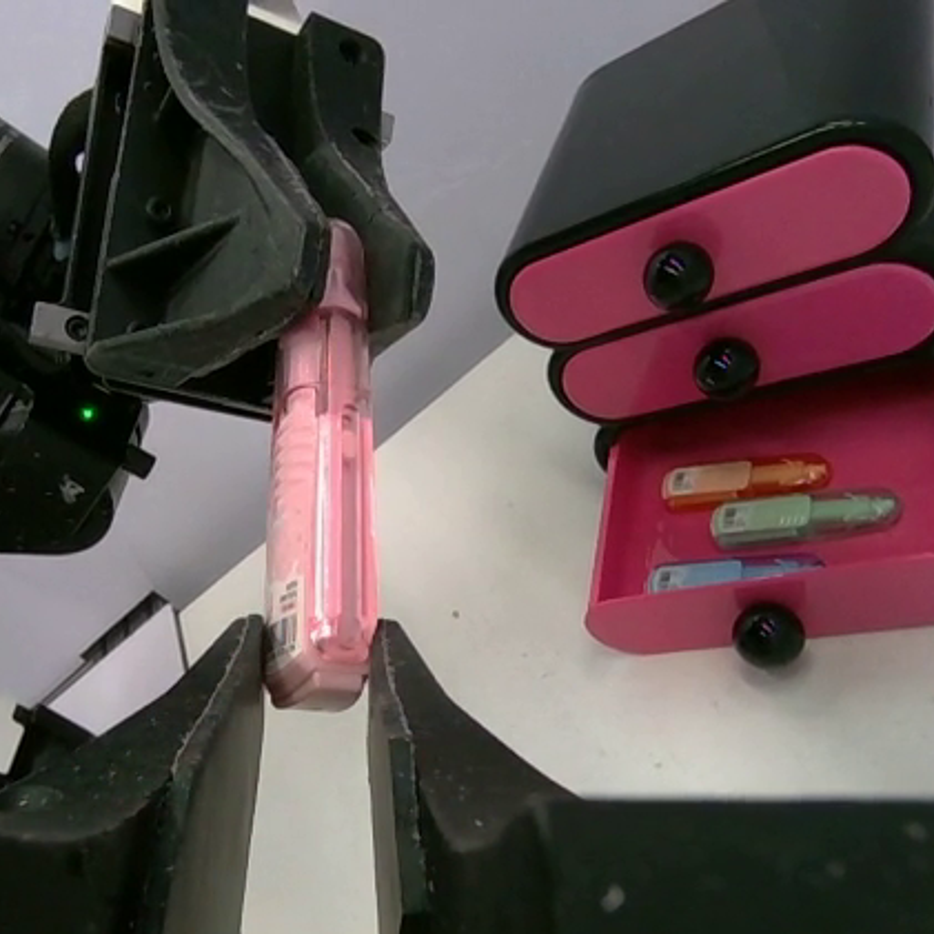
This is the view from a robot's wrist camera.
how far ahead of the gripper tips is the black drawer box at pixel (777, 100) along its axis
The along-axis distance from the fingertips to the black drawer box at pixel (777, 100) works out to 29.4cm.
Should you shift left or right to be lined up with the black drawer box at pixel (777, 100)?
To center on the black drawer box at pixel (777, 100), the arm must translate right.
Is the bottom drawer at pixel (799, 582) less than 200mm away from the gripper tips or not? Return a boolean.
False
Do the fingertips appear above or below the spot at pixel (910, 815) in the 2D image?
In the 2D image, the fingertips are above the spot at pixel (910, 815).
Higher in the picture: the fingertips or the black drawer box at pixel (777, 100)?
The black drawer box at pixel (777, 100) is higher in the picture.
